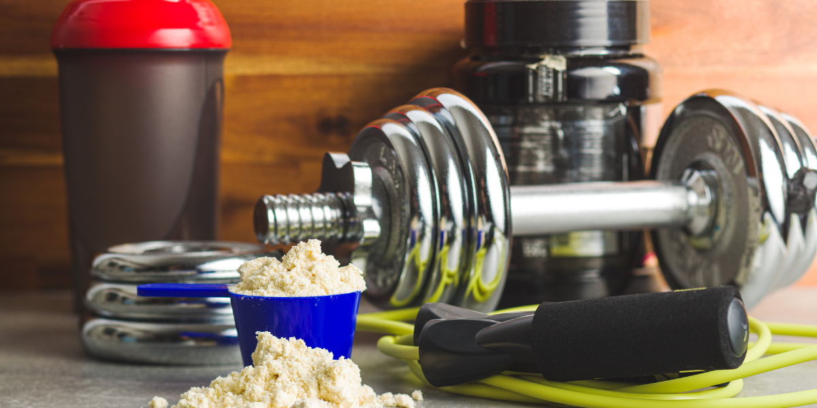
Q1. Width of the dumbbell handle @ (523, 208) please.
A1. 26 mm

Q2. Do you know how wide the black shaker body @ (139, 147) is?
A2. 93 mm

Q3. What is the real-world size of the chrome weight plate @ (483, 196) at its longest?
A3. 113 mm

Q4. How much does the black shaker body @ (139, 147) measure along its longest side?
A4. 159 mm

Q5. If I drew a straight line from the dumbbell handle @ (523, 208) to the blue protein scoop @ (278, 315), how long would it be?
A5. 183 mm

